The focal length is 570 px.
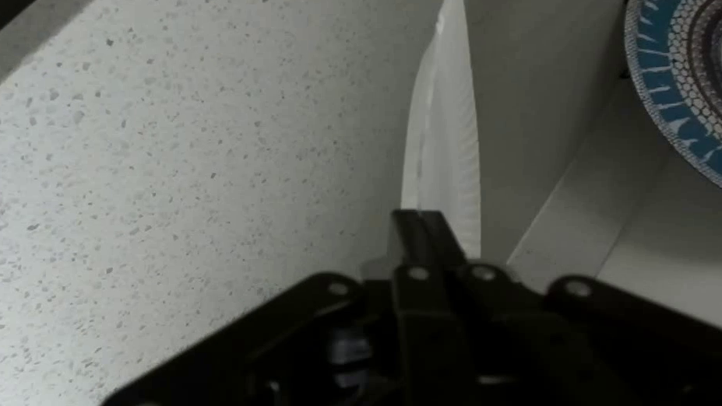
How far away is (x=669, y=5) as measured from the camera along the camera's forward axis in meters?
0.776

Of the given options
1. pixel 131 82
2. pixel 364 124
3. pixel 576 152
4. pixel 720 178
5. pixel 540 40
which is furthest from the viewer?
pixel 576 152

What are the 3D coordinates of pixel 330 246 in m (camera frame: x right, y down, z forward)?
(-0.024, 0.034, 0.441)

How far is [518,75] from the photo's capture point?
1.957 feet

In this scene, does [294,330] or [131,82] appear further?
[131,82]

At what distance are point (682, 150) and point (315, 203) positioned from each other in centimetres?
51.9

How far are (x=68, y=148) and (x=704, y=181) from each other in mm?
815

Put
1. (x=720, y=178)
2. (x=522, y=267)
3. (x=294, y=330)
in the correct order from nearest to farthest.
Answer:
(x=294, y=330)
(x=720, y=178)
(x=522, y=267)

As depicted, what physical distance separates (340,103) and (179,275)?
0.502ft

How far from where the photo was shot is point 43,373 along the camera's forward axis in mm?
276

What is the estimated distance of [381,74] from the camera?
405 mm

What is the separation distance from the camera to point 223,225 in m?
0.336

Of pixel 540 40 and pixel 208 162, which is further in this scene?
pixel 540 40

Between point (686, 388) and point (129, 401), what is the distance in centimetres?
9.5

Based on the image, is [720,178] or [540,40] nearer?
[540,40]

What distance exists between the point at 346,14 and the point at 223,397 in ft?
0.992

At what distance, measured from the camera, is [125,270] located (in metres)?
0.292

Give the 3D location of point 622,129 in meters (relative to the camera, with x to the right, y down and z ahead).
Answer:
(0.381, -0.109, 0.872)

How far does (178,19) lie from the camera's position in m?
0.259

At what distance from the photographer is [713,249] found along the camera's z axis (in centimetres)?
76.1

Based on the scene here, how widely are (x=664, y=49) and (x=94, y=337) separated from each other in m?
0.748

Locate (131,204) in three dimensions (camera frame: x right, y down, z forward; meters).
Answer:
(-0.115, 0.001, 0.278)

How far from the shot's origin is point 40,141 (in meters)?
0.229
